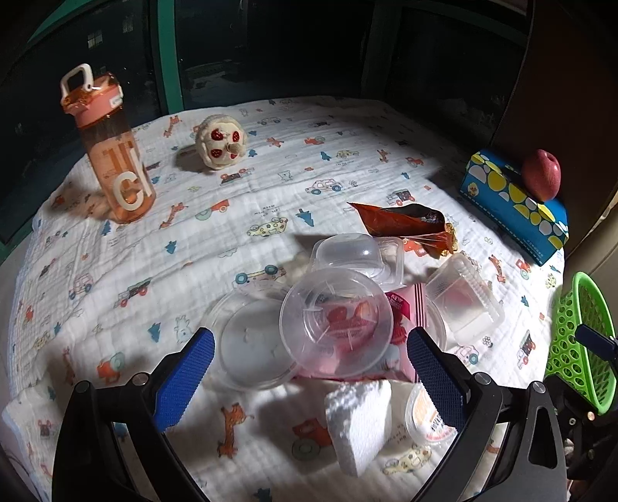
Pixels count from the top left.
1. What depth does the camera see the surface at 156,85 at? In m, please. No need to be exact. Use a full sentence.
The depth of the surface at 156,85 is 0.31 metres.
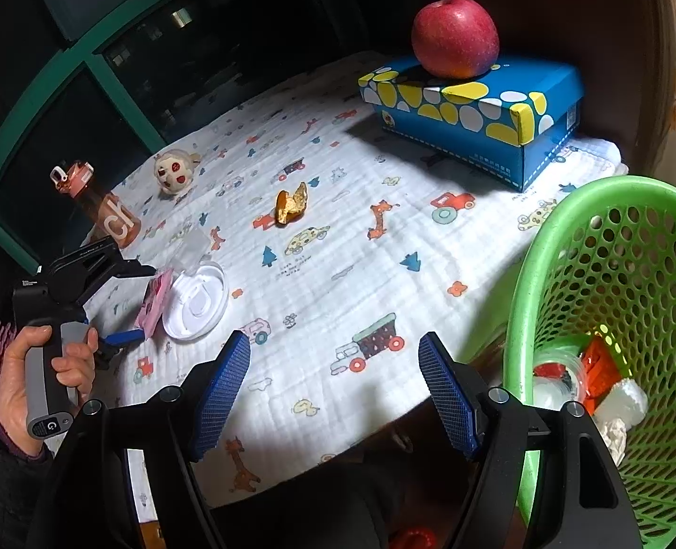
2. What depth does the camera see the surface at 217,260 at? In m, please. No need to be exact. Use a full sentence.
The depth of the surface at 217,260 is 0.34 metres.
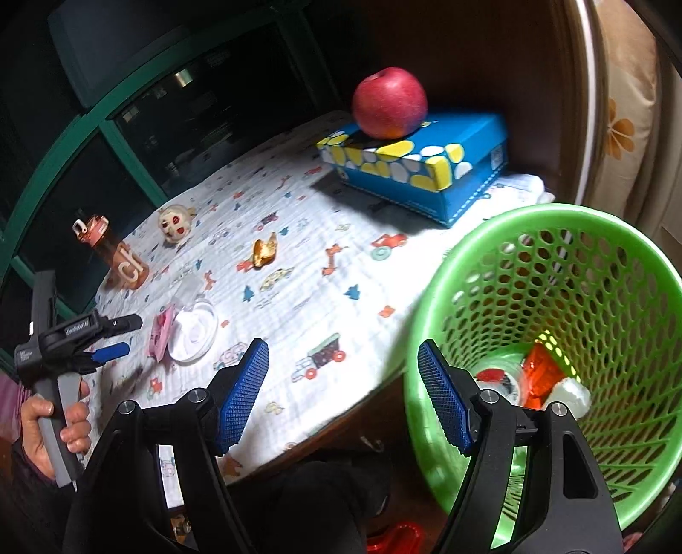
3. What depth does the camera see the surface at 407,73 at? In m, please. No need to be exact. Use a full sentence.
The depth of the surface at 407,73 is 0.22 metres.
